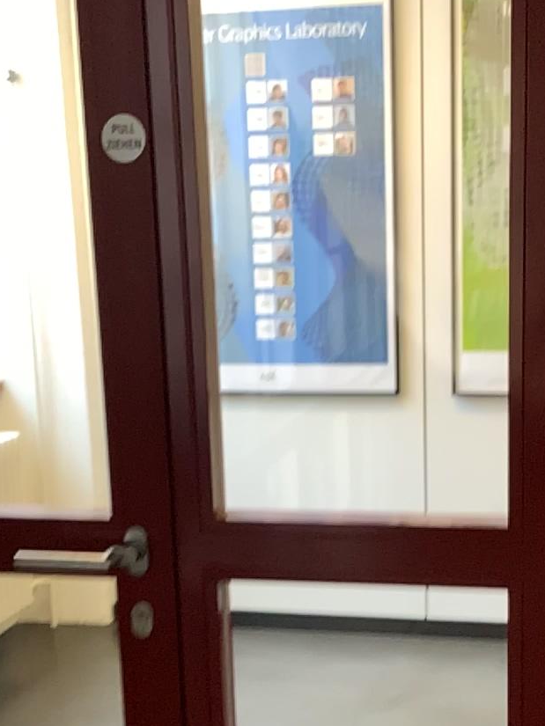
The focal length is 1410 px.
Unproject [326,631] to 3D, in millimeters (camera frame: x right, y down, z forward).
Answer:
(185, 925, 4806)

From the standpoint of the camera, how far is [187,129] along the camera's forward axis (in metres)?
1.89

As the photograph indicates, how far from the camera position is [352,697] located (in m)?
4.19

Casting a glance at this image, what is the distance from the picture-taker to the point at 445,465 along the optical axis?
458cm

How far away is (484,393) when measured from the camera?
454cm

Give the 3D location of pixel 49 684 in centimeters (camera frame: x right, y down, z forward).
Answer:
(-70, 100, 437)

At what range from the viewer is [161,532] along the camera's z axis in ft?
6.36

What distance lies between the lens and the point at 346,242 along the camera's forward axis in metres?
4.57

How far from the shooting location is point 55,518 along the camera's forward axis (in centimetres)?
206

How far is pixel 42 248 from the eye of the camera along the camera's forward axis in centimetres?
483

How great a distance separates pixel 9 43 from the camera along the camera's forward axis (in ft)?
15.7
